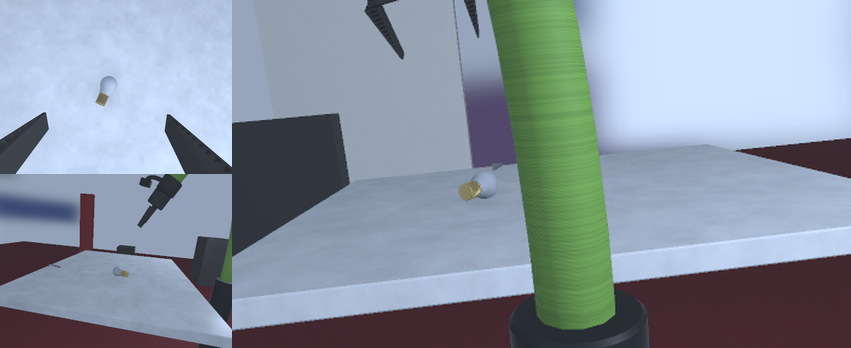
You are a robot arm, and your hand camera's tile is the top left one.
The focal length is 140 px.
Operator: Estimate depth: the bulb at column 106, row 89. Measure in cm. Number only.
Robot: 33.0
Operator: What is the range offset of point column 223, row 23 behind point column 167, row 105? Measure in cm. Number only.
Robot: 10.1
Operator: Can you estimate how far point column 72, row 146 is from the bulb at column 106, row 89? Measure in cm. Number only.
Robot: 15.6
